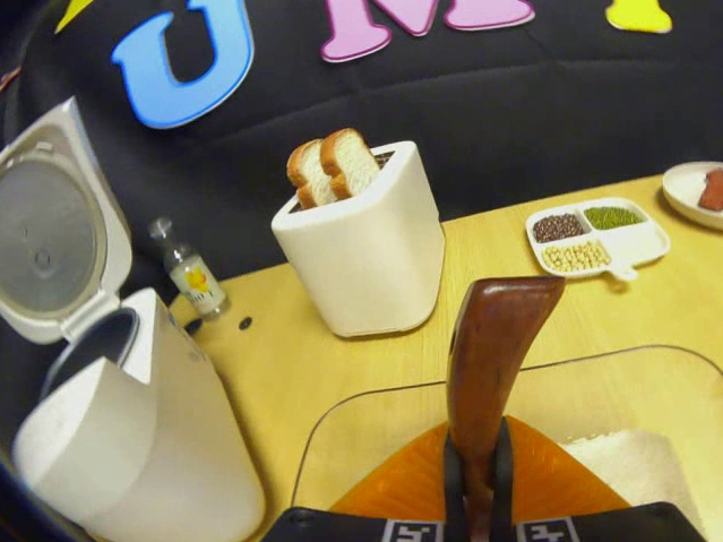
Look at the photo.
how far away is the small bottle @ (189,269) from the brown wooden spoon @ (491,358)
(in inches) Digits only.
21.1
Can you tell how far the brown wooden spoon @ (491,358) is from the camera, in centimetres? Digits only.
8.9
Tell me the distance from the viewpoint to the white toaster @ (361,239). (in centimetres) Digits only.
31.8
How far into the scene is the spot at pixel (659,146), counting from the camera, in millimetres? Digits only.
495
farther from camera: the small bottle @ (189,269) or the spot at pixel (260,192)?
spot at pixel (260,192)
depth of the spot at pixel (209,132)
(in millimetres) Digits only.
591
